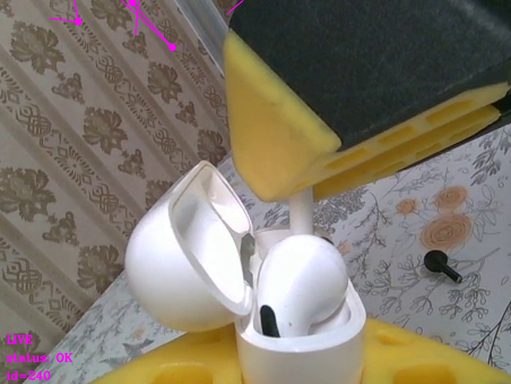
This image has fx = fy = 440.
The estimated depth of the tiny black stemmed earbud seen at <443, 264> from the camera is 28.9 centimetres.
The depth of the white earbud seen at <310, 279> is 6.9 centimetres.
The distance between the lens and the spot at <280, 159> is 9.3 centimetres.
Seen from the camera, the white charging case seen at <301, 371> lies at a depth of 6.4 centimetres.
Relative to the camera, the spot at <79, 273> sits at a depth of 60.0 centimetres.
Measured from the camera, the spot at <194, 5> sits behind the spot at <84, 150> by 15.3 centimetres.
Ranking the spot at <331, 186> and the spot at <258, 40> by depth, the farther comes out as the spot at <331, 186>.
